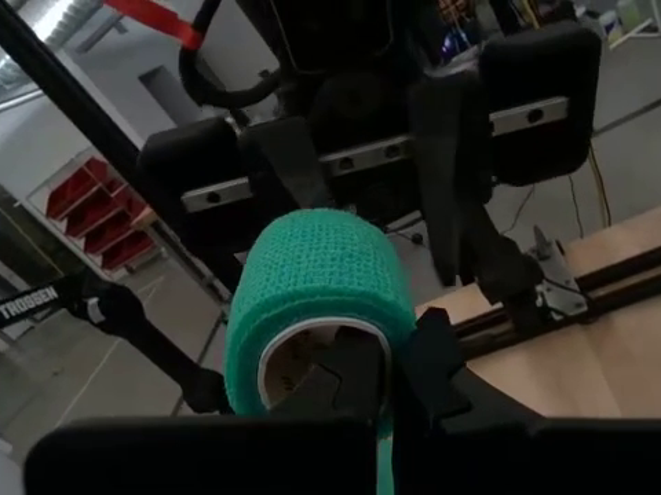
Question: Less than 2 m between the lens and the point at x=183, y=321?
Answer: no

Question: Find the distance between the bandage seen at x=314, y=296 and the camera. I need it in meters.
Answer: 0.085 m

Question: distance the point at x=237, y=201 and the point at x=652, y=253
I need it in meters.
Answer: 0.691 m

